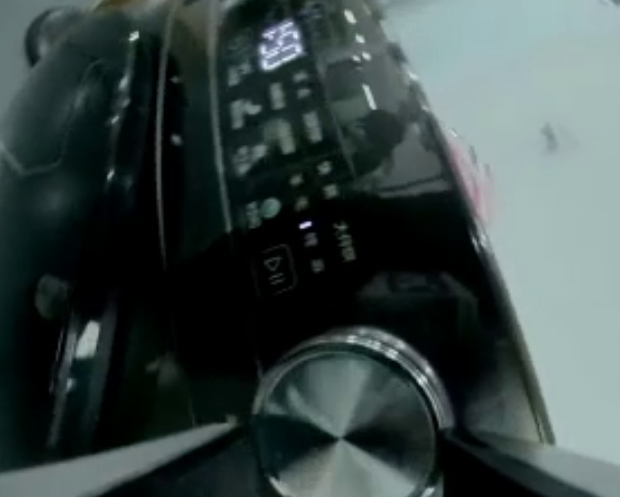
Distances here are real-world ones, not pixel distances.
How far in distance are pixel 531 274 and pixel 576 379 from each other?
0.905ft

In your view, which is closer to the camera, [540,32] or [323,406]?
[323,406]

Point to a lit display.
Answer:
[276,45]

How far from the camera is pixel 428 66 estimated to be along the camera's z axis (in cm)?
134.3

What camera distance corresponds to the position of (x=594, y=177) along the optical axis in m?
0.677

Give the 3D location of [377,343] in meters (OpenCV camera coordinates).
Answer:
(0.019, 0.027, 0.093)

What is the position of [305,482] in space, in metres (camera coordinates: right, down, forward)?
(-0.003, 0.071, 0.091)

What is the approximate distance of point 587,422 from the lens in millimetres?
562

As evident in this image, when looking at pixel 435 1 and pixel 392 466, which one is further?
pixel 435 1

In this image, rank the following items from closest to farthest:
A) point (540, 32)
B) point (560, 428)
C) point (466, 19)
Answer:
1. point (560, 428)
2. point (540, 32)
3. point (466, 19)

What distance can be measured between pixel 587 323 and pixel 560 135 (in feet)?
1.655

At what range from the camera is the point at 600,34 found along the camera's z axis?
2.345 feet

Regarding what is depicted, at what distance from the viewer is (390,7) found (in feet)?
5.058

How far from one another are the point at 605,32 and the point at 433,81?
581 millimetres

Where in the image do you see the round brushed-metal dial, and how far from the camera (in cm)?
[348,433], 8.9 cm

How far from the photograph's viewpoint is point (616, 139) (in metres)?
0.661

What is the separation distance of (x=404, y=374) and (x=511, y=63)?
1120 millimetres

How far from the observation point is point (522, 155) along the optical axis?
0.784 m

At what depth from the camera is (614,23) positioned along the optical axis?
0.691 m
